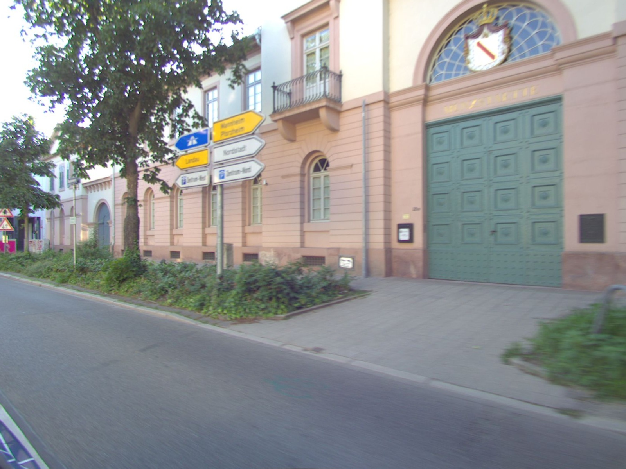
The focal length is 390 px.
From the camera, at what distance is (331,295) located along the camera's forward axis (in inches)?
347

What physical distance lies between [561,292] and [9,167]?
74.2ft

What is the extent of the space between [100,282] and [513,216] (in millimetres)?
11965

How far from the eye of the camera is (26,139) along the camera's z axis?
19.4 m

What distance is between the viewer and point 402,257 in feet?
38.5

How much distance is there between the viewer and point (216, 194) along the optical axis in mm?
18840

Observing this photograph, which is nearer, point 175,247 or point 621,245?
point 621,245

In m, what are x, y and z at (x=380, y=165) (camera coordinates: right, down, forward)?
(2.04, -2.02, 11.82)

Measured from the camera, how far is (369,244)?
12065 millimetres

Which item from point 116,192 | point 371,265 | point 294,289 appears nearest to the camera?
point 294,289

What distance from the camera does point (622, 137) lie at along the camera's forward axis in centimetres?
813

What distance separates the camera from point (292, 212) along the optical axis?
14.2 m

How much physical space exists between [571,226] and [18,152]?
2331cm

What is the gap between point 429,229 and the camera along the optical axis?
11.6m

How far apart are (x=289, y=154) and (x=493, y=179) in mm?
6986

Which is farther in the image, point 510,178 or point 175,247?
point 175,247

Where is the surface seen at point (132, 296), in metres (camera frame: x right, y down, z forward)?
(-4.64, 1.54, 9.95)

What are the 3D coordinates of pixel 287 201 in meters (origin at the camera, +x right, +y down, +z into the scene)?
(-0.94, -1.20, 14.38)

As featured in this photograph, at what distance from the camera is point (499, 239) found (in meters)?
10.4

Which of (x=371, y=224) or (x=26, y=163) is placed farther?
(x=26, y=163)

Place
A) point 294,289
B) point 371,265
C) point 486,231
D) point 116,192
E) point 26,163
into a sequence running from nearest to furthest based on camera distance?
point 294,289
point 486,231
point 371,265
point 26,163
point 116,192

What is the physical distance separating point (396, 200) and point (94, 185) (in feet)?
81.1

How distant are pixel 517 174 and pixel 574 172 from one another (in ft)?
4.23
